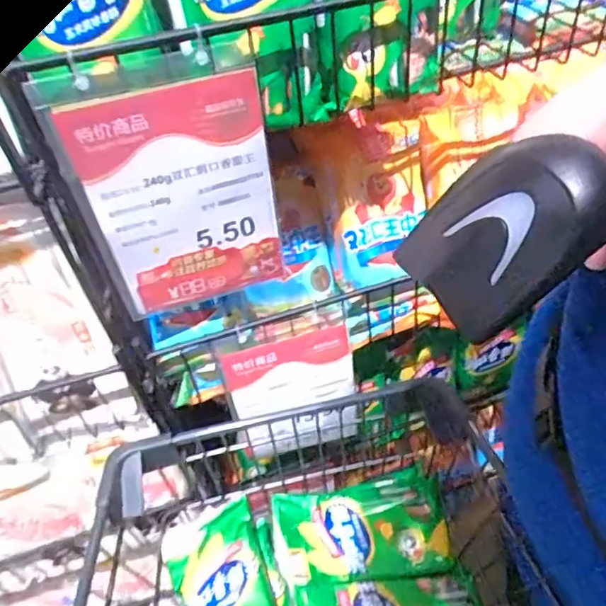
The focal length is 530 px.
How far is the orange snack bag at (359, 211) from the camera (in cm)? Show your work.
Opposite edges: (350, 112), (401, 277)
True size ≈ 19.0 cm
Size in the image = √((401 − 350)² + (277 − 112)²) = 173 px
Depth = focal length × true size ÷ size in the image = 530 × 19.0 ÷ 173 = 58.2 cm
